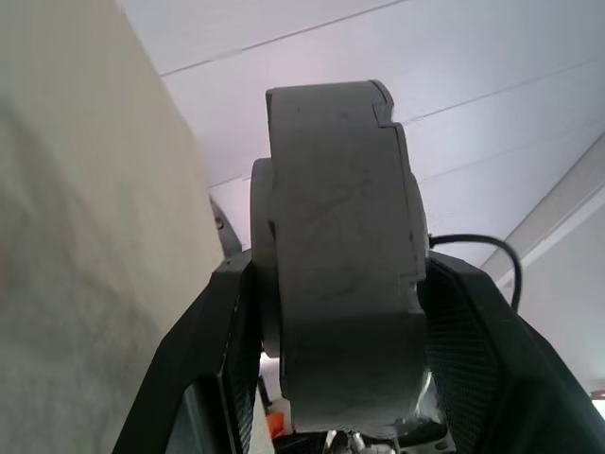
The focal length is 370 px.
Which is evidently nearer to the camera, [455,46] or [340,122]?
[340,122]

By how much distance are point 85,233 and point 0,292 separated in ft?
0.321

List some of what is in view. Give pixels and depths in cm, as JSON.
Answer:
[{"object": "housing", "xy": [339, 255], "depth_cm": 7.7}]

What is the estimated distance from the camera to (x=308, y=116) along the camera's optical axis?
0.093 meters

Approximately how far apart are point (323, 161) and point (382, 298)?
34 mm

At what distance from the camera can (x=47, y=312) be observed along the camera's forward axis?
0.628 ft

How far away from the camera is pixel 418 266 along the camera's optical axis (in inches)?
3.05

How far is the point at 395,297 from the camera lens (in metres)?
0.075

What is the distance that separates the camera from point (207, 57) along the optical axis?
68.3 cm

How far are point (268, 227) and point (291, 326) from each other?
2.3 centimetres

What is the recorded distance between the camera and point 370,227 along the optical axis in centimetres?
8.0

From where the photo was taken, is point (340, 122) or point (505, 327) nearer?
point (505, 327)

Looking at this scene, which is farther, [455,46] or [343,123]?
[455,46]

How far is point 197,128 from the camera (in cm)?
80.5

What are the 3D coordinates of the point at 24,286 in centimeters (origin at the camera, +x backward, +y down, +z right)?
(-18.1, 2.7, -13.7)

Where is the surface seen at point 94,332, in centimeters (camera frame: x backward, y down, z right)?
(-22.8, 6.3, -12.8)

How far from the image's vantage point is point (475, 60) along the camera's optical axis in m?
0.876

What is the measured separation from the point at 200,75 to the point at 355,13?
324mm
